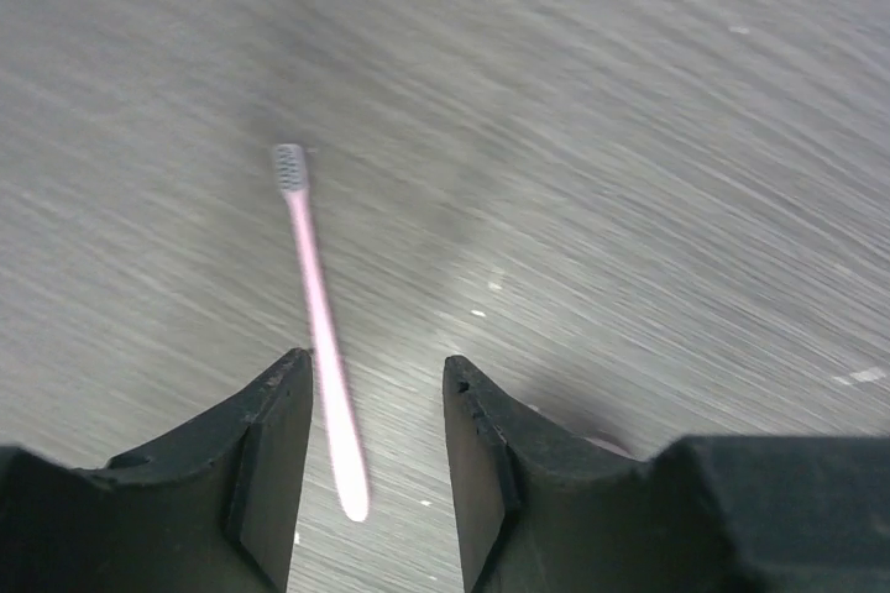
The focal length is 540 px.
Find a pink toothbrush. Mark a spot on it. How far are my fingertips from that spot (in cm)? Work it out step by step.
Where the fingertips would meet: at (375, 363), depth ≈ 14.9 cm
Pink toothbrush: at (291, 172), depth ≈ 23.3 cm
Forward = object depth − fingertip depth = 23.3 − 14.9 = 8.4 cm
Right of the fingertips ≈ -3.8 cm
Down from the fingertips ≈ -7.3 cm
Straight-line distance = √(forward² + right² + down²) = √(8.4² + (-3.8)² + (-7.3)²) = 11.8 cm
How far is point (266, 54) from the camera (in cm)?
22.2
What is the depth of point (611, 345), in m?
0.251
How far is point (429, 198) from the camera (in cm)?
23.6
